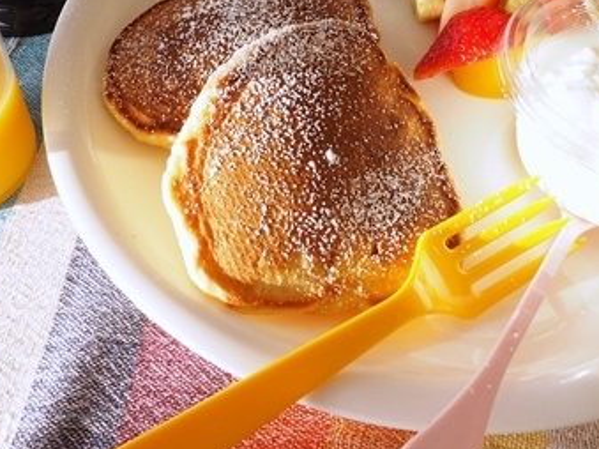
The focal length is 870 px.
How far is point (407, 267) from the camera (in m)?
0.227
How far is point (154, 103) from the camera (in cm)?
26.0
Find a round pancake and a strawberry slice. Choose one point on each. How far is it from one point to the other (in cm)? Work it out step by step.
Round pancake: pixel (304, 172), depth ≈ 23.2 cm
Strawberry slice: pixel (463, 41), depth ≈ 27.4 cm
Gap in the image plane ≈ 6.4 cm
Depth gap = 27.4 - 23.2 = 4.2 cm
Straight-line distance = √(gap in the image plane² + depth gap²) = √(6.4² + 4.2²) = 7.7 cm
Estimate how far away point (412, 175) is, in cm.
24.4
